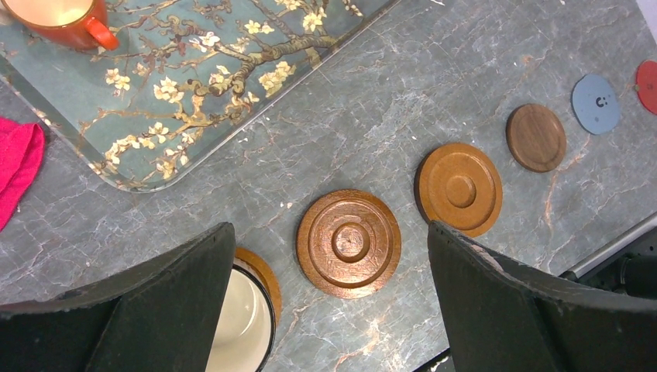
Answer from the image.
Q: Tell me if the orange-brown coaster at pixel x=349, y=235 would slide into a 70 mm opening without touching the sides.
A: Nope.
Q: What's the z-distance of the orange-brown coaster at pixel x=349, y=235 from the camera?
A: Approximately 34.1 cm.
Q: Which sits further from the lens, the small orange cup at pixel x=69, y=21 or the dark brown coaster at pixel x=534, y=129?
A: That would be the dark brown coaster.
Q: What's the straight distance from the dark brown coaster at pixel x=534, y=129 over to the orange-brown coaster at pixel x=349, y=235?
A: Close to 28.2 cm.
